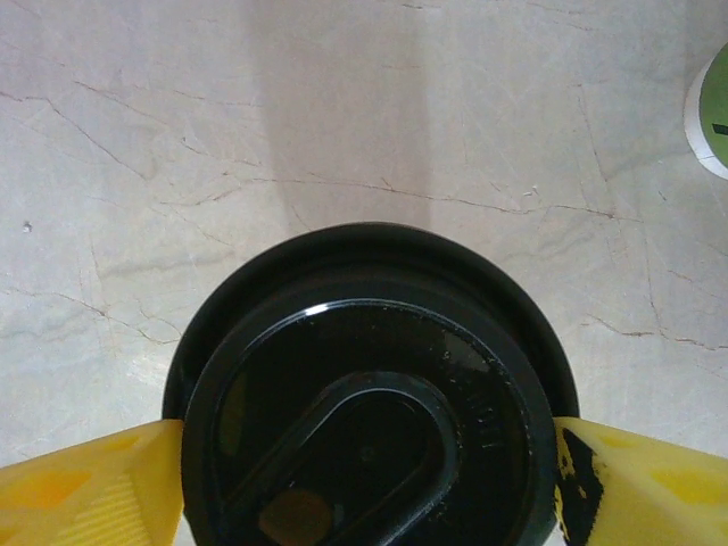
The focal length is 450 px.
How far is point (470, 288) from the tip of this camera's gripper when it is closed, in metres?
0.04

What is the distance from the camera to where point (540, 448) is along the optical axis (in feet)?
0.28

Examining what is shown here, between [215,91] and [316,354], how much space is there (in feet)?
0.53

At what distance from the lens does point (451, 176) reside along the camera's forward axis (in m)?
0.20

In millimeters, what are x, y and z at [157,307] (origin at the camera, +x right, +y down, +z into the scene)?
(-94, 16, 209)

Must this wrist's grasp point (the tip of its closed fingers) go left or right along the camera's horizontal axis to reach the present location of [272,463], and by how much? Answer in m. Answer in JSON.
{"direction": "left", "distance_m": 0.018}

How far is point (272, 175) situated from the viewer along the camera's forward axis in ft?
0.66

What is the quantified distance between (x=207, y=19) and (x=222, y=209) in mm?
85

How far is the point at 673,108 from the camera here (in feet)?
0.62

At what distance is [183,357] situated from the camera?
3.77 inches

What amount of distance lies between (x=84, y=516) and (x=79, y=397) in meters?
0.18

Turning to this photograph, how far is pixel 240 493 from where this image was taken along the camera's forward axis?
8.6 cm

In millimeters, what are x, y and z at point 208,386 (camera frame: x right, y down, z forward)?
(-29, 21, 86)

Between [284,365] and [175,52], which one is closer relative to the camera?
[284,365]

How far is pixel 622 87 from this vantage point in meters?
0.19

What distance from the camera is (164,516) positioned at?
85 millimetres

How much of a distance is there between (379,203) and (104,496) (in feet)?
0.51

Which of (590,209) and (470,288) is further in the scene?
(590,209)

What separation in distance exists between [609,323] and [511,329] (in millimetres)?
128

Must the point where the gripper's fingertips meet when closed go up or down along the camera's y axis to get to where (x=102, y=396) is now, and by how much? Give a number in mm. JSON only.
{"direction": "down", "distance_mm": 24}

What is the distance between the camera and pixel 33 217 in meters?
0.21

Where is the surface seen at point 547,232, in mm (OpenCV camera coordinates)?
(83, -19, 197)

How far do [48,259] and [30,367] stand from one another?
0.176 feet

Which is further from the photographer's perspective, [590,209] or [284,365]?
[590,209]

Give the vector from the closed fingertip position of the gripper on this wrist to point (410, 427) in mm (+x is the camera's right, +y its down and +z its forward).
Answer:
(9, -5, -5)
